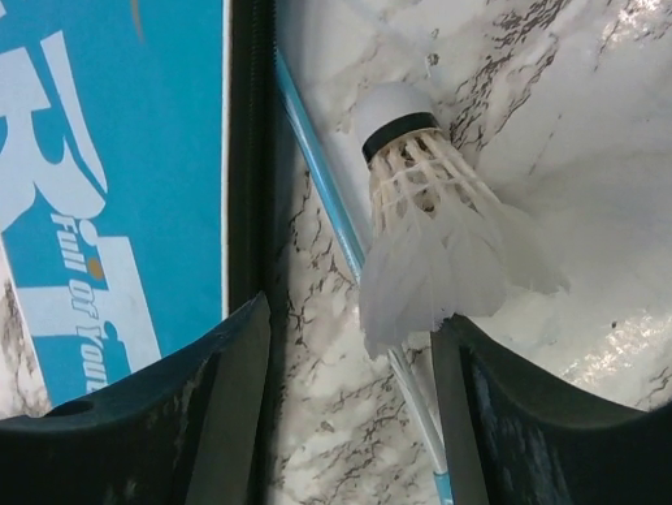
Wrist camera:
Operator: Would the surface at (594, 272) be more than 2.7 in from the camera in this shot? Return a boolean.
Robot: True
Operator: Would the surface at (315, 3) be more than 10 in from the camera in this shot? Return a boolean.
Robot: False
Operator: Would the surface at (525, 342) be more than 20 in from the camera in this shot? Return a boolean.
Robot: False
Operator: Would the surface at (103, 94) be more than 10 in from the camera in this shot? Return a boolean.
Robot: False
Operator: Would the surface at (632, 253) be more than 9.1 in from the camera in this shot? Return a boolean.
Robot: False
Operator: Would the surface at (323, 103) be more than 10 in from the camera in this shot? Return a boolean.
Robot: False
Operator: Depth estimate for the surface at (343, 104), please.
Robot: 7.4 in
